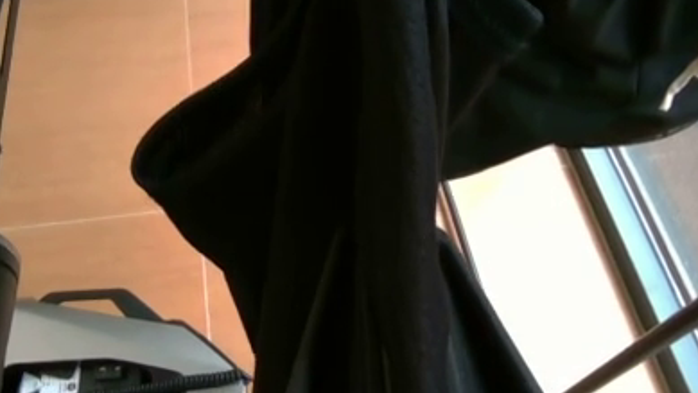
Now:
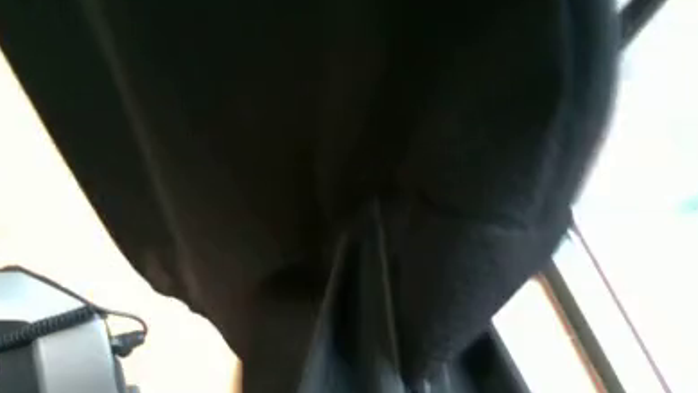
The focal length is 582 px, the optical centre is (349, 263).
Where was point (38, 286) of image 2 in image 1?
[196, 342]
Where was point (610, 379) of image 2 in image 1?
out of view
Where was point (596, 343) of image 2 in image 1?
out of view
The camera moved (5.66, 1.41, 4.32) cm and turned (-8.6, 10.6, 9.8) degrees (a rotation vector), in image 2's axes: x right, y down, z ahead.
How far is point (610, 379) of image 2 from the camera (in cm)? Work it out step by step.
In image 1: out of view, so can't triangulate
Depth: about 119.3 cm
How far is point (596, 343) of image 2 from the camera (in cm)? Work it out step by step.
In image 1: out of view, so can't triangulate
Depth: about 120.2 cm
